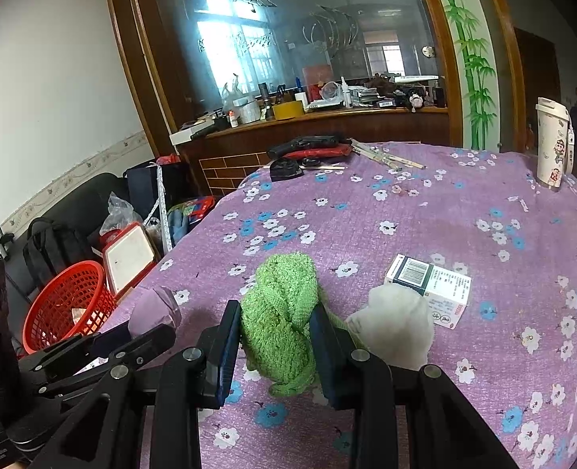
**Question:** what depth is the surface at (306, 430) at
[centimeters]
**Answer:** 12.9 cm

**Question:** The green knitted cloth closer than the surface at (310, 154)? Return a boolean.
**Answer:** true

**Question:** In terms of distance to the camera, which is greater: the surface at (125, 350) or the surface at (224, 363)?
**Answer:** the surface at (125, 350)

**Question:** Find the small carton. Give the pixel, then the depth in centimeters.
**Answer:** (429, 288), 16.9 cm

